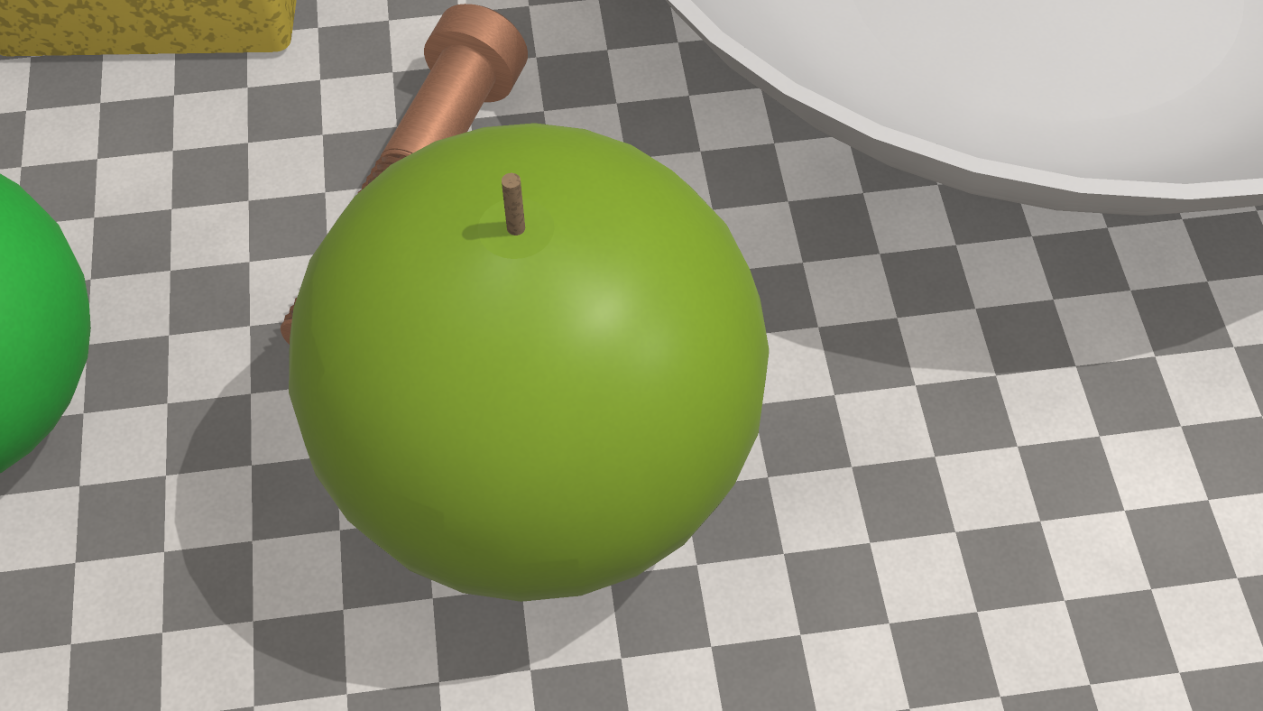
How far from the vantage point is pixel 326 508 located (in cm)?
27.3

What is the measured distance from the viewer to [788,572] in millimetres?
266

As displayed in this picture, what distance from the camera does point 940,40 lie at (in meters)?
0.324

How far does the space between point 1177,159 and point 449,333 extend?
15.6 centimetres

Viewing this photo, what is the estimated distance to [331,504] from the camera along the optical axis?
0.273 m

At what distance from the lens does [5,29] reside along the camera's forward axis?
0.320 metres

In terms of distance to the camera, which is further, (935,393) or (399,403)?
(935,393)

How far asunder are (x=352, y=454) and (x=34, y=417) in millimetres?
62

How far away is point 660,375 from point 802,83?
102 mm

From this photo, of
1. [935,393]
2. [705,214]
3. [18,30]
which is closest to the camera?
[705,214]

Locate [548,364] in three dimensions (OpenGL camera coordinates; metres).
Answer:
(-0.011, -0.001, -0.214)

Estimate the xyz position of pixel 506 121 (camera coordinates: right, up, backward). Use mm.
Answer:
(-24, 46, -319)

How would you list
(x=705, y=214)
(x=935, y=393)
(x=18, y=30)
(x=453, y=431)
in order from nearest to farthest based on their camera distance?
(x=453, y=431) < (x=705, y=214) < (x=935, y=393) < (x=18, y=30)

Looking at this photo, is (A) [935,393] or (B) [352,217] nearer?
(B) [352,217]

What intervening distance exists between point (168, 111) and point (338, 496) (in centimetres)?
12.1

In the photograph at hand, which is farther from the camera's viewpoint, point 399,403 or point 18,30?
point 18,30

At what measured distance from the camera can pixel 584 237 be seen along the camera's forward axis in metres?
0.221

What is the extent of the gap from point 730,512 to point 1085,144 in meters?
0.102

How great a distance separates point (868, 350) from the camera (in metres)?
0.289

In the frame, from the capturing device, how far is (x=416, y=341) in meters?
0.216

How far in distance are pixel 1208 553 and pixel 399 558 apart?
13.2 centimetres

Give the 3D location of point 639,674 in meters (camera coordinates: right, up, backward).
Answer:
(0.001, -0.050, -0.256)

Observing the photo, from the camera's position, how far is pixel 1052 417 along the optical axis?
0.281m
